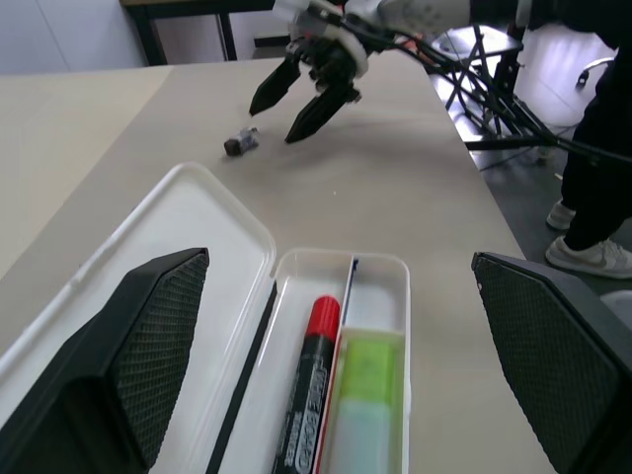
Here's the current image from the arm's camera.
The camera depth at the slim red-capped black marker near (306, 381) is 0.19 metres.
The depth of the surface at (153, 285) is 0.07 metres.
Going straight from the pencil case near (227, 238) to the slim red-capped black marker near (306, 381) covers 0.09 metres.
The camera sees the pencil case near (227, 238) at a depth of 0.22 metres.
